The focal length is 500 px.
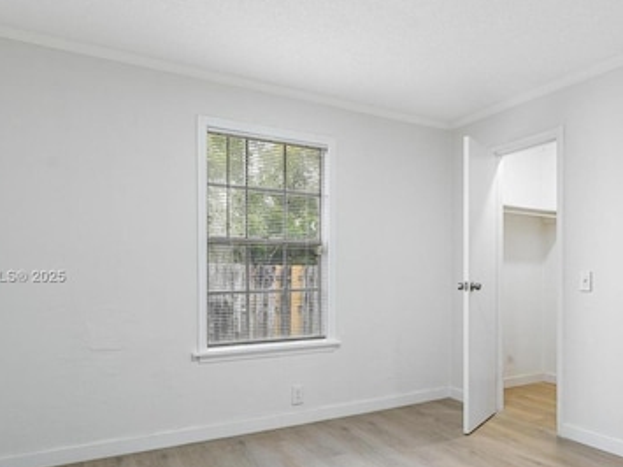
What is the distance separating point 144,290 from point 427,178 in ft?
8.07

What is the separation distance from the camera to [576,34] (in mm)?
2751

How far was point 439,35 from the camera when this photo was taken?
2.92 metres

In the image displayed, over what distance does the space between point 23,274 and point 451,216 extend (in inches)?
126

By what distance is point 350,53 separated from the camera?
10.7ft

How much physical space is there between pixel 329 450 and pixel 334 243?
155 centimetres

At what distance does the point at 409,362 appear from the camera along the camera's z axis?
4.22 metres

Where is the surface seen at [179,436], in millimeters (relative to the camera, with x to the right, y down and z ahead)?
(-836, 1339, 3411)

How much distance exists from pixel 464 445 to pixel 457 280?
167 centimetres

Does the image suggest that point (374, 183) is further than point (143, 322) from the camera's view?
Yes

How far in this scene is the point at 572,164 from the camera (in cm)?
324

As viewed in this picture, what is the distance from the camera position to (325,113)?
407 cm

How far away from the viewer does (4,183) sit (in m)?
3.21

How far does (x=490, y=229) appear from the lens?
3.89m

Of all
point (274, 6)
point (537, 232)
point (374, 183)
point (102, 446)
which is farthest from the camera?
point (537, 232)

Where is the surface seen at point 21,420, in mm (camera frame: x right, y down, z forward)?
(-1603, 1076, 3123)

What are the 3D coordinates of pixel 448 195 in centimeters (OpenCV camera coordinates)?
(127, -34, 452)

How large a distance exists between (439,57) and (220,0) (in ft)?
4.36

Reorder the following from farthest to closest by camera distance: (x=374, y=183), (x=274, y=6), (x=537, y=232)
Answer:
(x=537, y=232), (x=374, y=183), (x=274, y=6)

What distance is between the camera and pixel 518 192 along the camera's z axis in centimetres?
455

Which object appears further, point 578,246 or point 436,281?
point 436,281

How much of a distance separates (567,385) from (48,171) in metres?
3.53

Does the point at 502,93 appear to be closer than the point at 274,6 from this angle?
No
